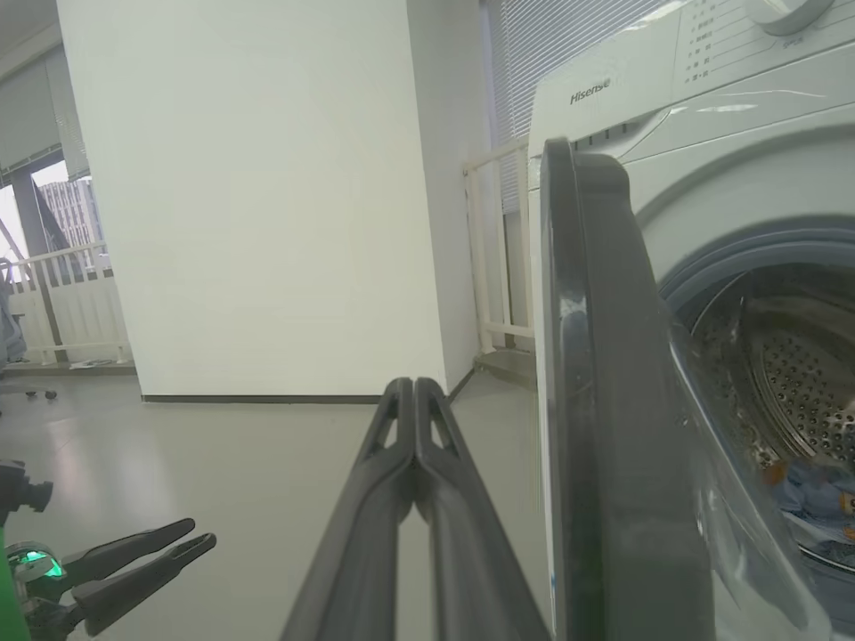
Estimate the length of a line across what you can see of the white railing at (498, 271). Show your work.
Real size ≈ 92.0 cm
Edges: (495, 150), (501, 346)
Apparent size = √((501 - 495)² + (346 - 150)²) = 196 px
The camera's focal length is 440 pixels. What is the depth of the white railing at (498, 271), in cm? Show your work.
Depth = focal length × real size / apparent size = 440 × 92.0 / 196 = 206.5 cm
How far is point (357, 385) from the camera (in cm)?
213.5
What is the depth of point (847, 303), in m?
0.56
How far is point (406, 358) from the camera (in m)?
2.01
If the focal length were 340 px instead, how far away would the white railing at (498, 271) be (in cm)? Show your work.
Depth = focal length × real size / apparent size = 340 × 92.0 / 196 = 159.6 cm
